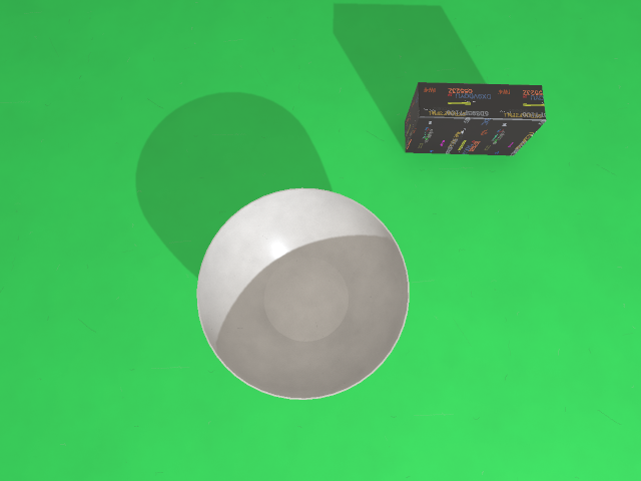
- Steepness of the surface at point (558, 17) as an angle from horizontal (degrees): 0
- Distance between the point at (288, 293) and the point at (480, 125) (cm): 24.1
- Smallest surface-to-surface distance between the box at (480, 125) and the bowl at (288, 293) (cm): 10.0
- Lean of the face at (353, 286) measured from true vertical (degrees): 48
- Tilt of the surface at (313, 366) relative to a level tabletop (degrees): 49
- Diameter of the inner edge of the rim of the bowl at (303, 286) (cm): 17.2
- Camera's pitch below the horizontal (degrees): 74
